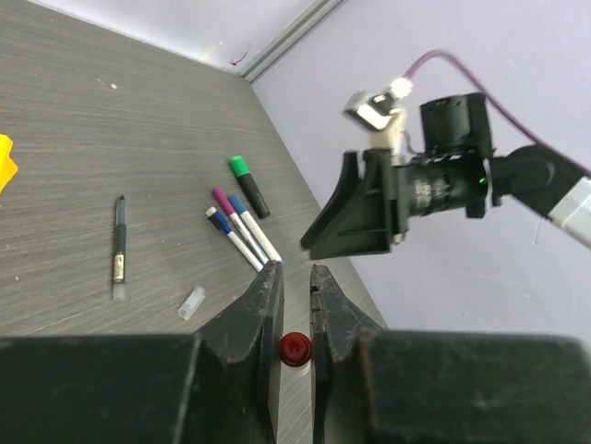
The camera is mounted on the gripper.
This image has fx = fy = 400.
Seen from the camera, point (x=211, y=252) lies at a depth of nineteen inches.
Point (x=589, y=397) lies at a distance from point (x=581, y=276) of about thirty-one inches.
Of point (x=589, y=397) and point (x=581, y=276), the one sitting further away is point (x=581, y=276).
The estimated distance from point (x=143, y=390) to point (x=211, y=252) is eighteen inches.
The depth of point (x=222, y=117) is twenty-seven inches.
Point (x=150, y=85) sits twenty-two inches from the camera.
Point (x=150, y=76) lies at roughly twenty-three inches from the camera.
